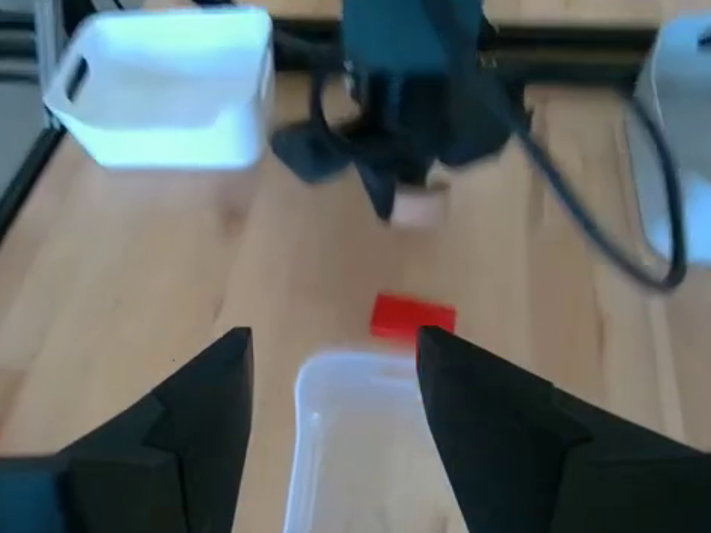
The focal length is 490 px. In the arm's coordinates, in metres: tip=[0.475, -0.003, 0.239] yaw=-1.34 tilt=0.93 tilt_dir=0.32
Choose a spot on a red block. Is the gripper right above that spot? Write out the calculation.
Red block: at (401, 313)
Where the gripper would land: (355, 501)
Error right in the image ~ 0.042 m
Error up in the image ~ 0.126 m
Image right, in the arm's axes = (cos(yaw), sin(yaw)) = (cos(-1.34), sin(-1.34)) = (0.229, -0.973)
Image up, in the arm's axes = (-sin(yaw), cos(yaw)) = (0.973, 0.229)
Move = error right * image right + error up * image up = 0.042 * (0.229, -0.973) + 0.126 * (0.973, 0.229) = (0.132, -0.012) m
Target = tip + move = (0.475, -0.003) + (0.132, -0.012) = (0.607, -0.015) m
Distance to move = sqrt(0.132**2 + (-0.012)**2) = 0.133 m
Lined up (within 0.02 m)? 0.133 >= 0.02, so no
